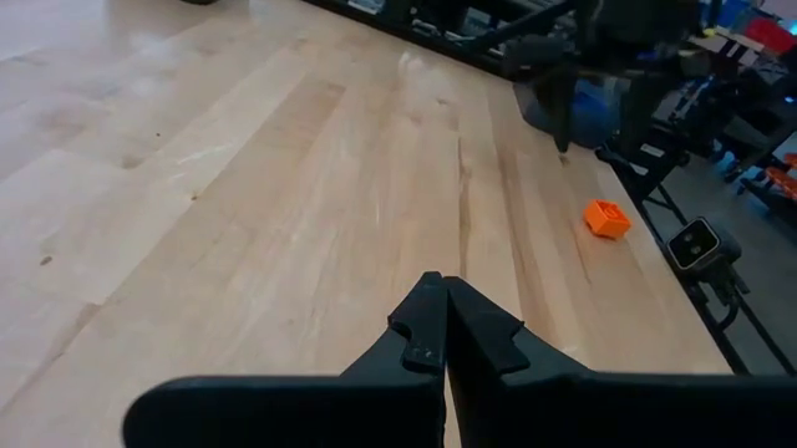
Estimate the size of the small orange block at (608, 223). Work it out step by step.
Real size ≈ 4.5 cm
Opposite edges: (592, 200), (618, 237)
Apparent size = √((618 − 592)² + (237 − 200)²) = 45 px
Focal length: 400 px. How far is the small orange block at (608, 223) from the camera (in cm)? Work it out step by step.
Distance from the camera = focal length × real size / apparent size = 400 × 4.5 / 45 = 40.0 cm
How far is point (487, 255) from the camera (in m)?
0.326
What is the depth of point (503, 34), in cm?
70.4
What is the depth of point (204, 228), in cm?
25.1
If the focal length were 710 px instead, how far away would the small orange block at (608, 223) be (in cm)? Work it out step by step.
Distance from the camera = focal length × real size / apparent size = 710 × 4.5 / 45 = 71.0 cm
